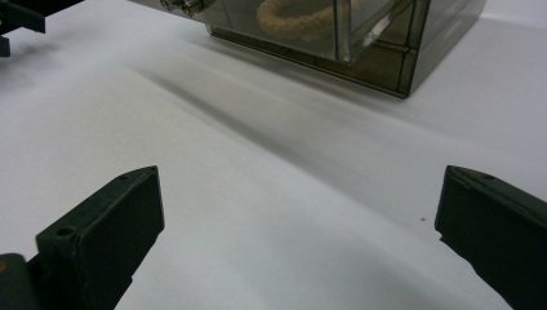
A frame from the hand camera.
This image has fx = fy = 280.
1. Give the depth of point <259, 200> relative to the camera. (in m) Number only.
0.164
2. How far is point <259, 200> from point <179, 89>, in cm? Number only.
15.1
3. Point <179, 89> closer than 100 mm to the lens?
No.
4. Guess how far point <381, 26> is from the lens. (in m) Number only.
0.129
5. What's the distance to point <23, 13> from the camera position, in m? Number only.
0.366
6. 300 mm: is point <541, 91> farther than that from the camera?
No.
